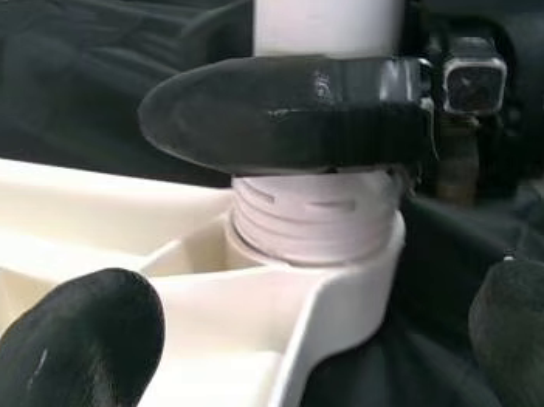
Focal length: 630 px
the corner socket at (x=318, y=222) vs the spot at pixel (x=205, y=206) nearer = the corner socket at (x=318, y=222)
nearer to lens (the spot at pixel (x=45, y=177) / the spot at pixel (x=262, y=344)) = the spot at pixel (x=262, y=344)
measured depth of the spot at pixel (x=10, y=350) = 2.7 inches
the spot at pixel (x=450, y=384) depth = 7.7 inches
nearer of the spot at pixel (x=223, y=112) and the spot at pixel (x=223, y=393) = the spot at pixel (x=223, y=112)
